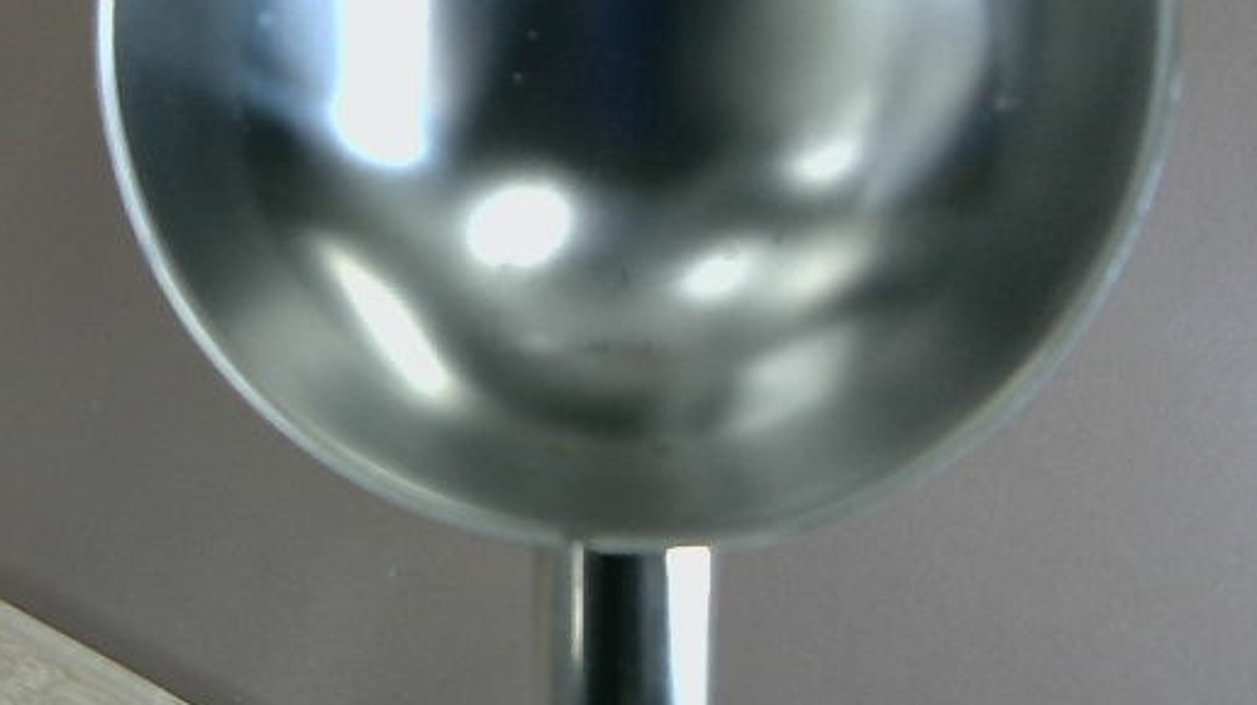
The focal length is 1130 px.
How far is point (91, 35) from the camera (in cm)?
29.6
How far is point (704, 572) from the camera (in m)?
0.10
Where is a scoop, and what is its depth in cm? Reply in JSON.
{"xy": [638, 23], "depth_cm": 10.7}
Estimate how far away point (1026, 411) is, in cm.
31.1
